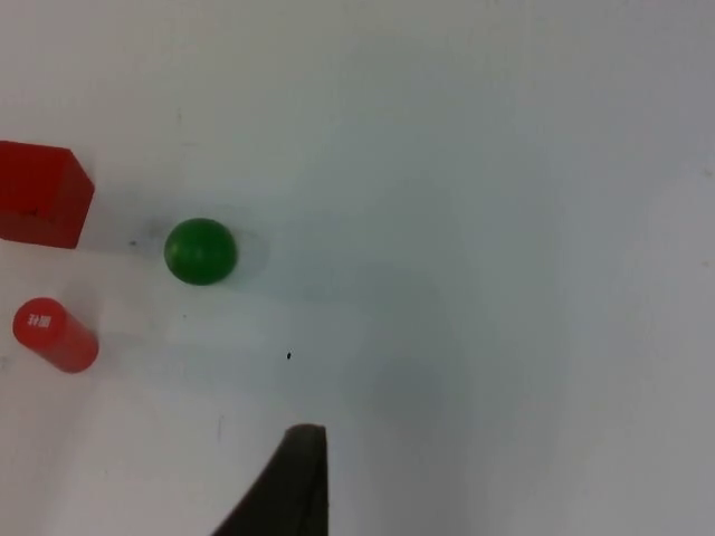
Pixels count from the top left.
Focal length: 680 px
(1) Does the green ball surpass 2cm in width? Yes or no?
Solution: Yes
